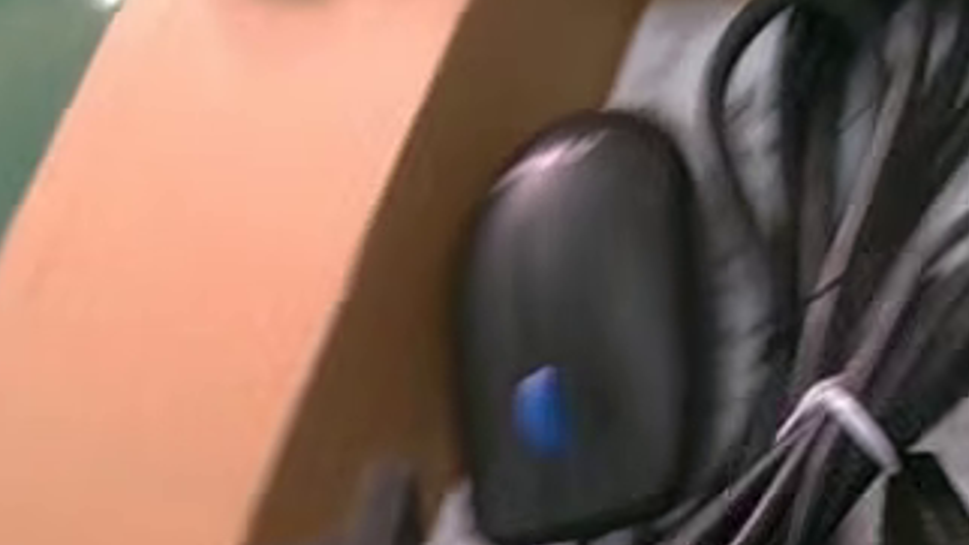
Quick question, how long is the black mouse in cm? Round it. Don't use digits. -> Nine centimetres.
How far off is the black mouse at (x=582, y=362) from the box at (x=377, y=16) in cm? Round it. Don't use digits. -> Eleven centimetres.
Depth reading at the black mouse in cm? Round it. Don't use digits. -> Twenty-seven centimetres.
For my lab report, what is the width of the black mouse in cm? Round it. Don't use digits. -> Five centimetres.
Need depth of the box from the camera. [cm] Round it. Don't use digits. -> Thirty-one centimetres.
